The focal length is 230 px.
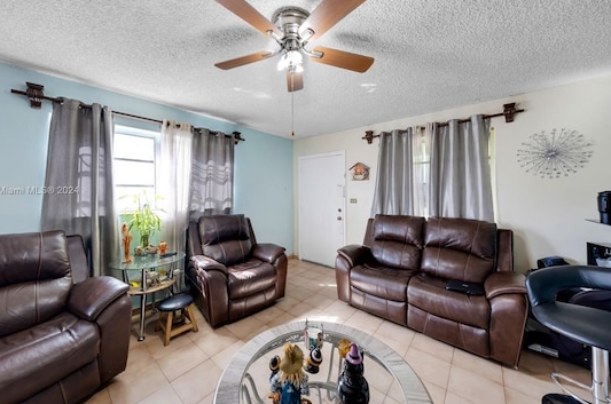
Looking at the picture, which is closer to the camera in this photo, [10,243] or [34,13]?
[34,13]

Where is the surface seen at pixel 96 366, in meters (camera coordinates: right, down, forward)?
(-1.38, 1.08, 1.54)

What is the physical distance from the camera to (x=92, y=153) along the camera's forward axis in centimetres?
221

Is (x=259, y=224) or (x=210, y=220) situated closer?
(x=210, y=220)

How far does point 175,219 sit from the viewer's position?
2822 millimetres

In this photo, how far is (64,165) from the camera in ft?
6.83

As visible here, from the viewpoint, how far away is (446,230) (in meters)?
2.65

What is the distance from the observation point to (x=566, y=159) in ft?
7.72

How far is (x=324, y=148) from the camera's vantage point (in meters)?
4.15

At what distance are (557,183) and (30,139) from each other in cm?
504

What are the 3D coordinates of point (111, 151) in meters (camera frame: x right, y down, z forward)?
(-2.00, -0.53, 2.29)

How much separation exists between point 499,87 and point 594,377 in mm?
2384

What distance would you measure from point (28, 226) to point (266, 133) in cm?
307

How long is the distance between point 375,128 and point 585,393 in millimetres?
3176

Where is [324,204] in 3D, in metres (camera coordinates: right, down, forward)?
(0.34, 0.01, 4.19)

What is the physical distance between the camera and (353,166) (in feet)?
12.5

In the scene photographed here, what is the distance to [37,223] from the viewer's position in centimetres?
203

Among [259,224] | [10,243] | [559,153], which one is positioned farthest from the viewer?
[259,224]

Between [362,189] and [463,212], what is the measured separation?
1.37 metres

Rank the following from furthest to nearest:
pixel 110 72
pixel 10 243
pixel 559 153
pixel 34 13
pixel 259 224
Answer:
pixel 259 224, pixel 559 153, pixel 110 72, pixel 10 243, pixel 34 13

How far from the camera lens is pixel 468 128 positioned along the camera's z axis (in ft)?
9.17

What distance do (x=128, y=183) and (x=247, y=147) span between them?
5.58 feet

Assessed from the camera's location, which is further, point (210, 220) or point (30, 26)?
point (210, 220)
